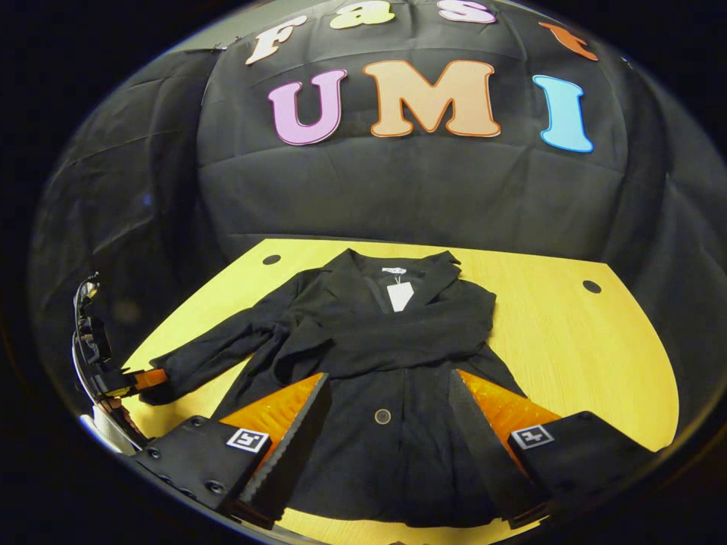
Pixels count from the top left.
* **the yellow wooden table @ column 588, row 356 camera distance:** 25.0 centimeters.
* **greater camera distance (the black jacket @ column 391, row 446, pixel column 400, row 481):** The black jacket @ column 391, row 446.
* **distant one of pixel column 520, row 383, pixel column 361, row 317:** Pixel column 361, row 317.
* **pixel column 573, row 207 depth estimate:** 53.8 centimeters.
